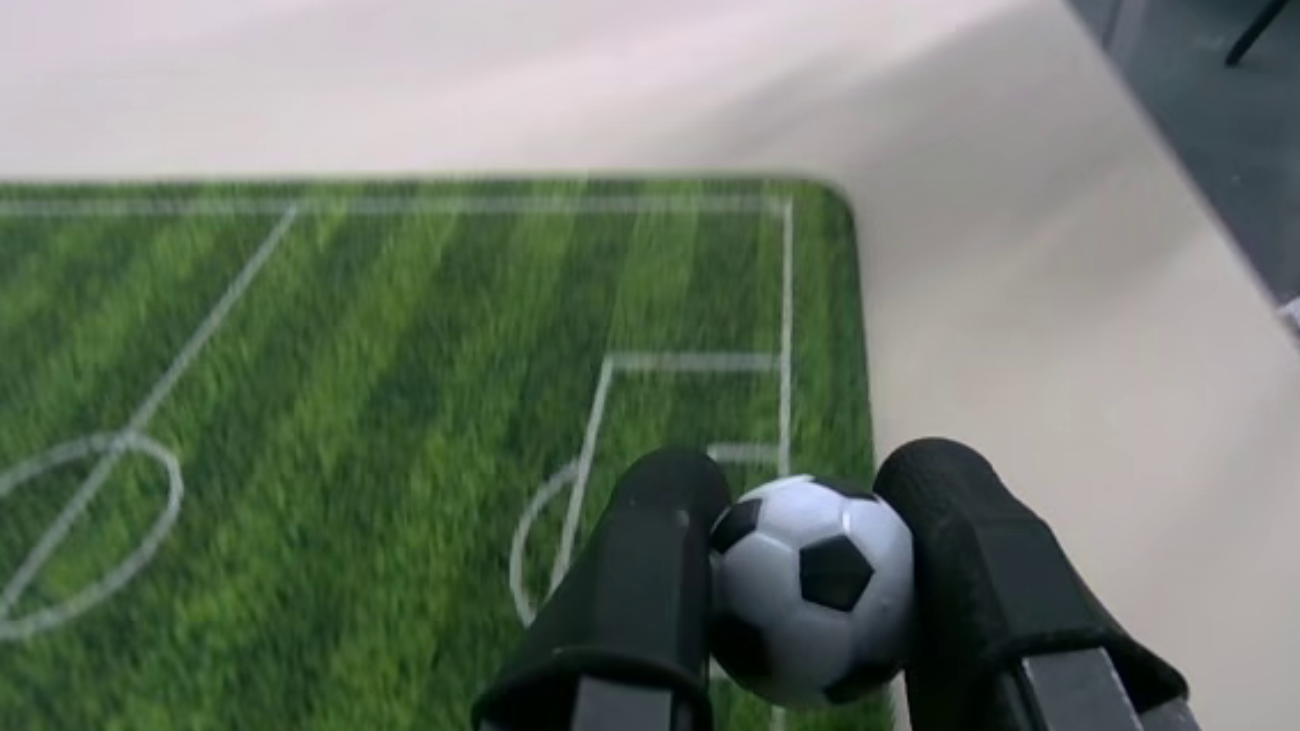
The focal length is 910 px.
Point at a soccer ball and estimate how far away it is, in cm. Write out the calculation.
Position in the image: (814, 552)
Endpoints: (810, 707), (814, 479)
Span in pixels = sqrt((814 - 810)^2 + (707 - 479)^2) = 228 px
Actual span ≈ 2.1 cm
Distance = focal length * actual span / span in pixels = 910 * 2.1 / 228 = 8.4 cm
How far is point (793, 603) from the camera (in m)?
0.08
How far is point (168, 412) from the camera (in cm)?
16.6
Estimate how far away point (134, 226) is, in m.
0.22
